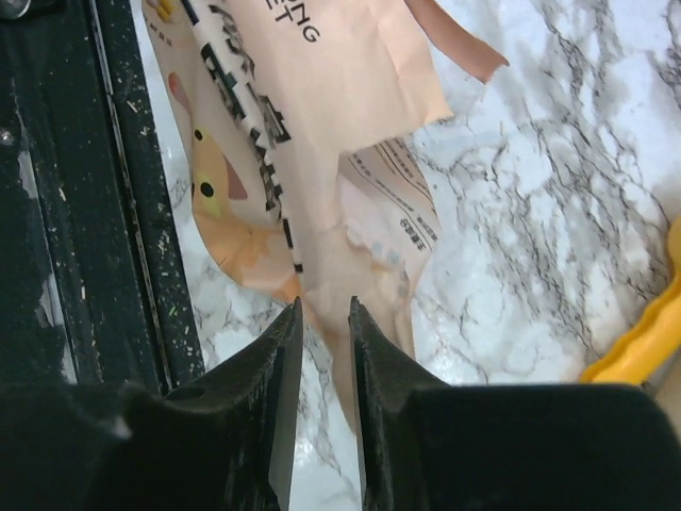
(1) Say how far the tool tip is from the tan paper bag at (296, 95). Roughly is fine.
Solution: 8cm
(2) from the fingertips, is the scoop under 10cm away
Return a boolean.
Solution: False
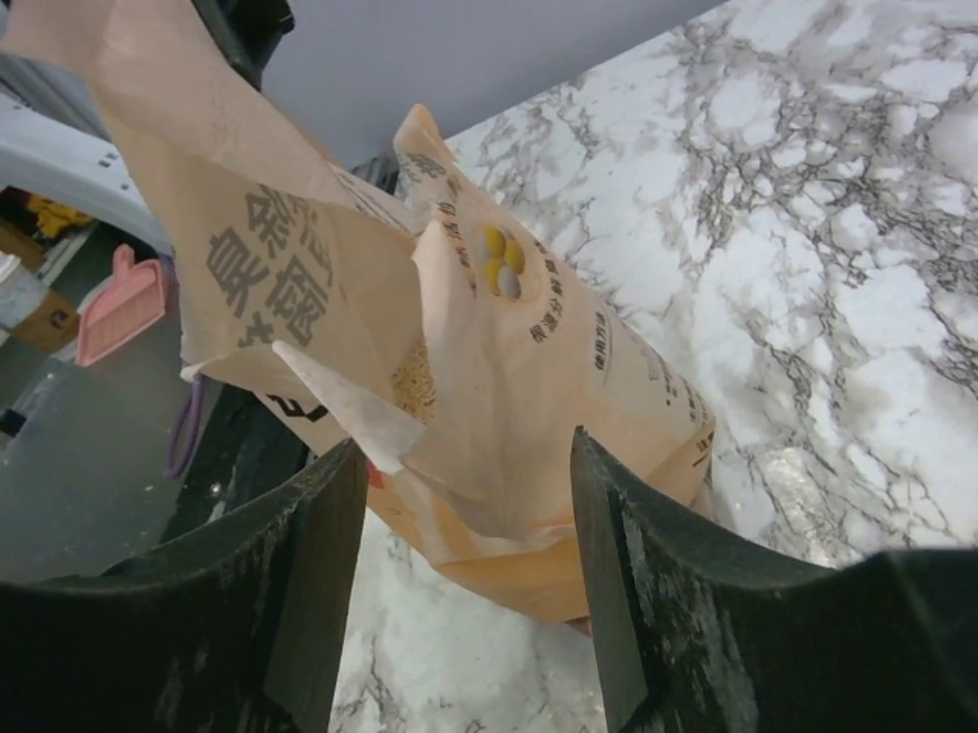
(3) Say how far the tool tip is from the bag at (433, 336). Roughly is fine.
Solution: 4cm
